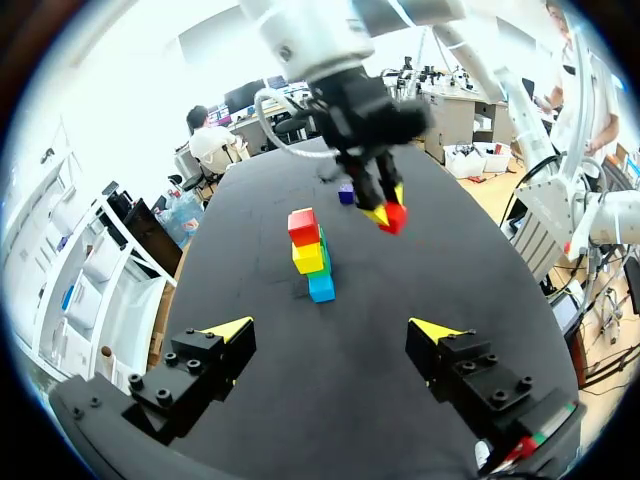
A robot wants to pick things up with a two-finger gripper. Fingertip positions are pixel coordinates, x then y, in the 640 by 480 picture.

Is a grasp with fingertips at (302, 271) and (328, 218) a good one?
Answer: Yes

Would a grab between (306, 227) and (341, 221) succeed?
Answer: No

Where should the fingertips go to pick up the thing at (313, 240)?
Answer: [[285, 246], [329, 239]]

